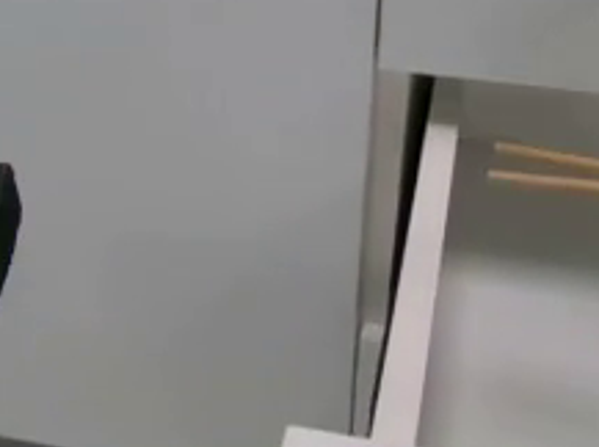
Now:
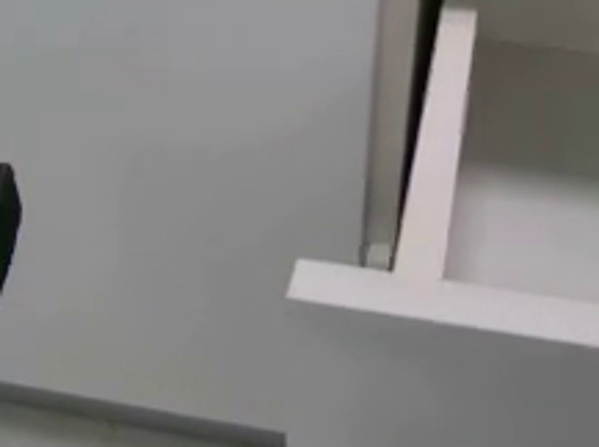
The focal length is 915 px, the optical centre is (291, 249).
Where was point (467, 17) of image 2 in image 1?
[449, 132]
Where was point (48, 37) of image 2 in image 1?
[70, 143]
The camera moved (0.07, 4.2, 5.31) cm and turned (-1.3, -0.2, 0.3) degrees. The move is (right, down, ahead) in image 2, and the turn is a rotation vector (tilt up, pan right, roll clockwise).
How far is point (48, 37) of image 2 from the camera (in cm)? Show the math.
Same point in image 1: (70, 143)
Lens distortion: small
Without the rotation = (70, 143) rotated by (1.3, 0.2, -0.3) degrees = (72, 123)
Shift in y = 123 - 37 = 86 px
Pixels from centre = 123 - 249 = -126 px
Depth = (focal length * move down - pixels from centre * move ahead) / shift = (915 * 4.2 - (-126) * 5.31) / 86 = (3843 - (-669.06)) / 86 = 4512.06 / 86 = 52.5 cm
